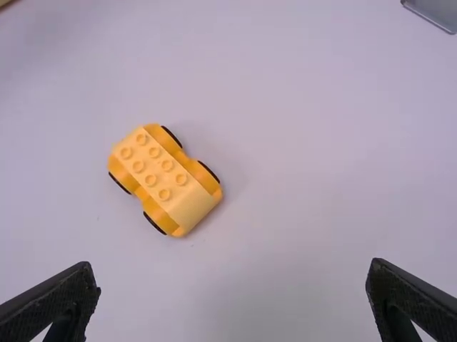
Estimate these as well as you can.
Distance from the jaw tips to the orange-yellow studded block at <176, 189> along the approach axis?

107 mm

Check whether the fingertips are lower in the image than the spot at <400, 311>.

no

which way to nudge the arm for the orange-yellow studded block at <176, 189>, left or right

left

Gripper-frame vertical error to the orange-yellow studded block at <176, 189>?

25 mm down

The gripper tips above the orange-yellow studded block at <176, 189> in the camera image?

no

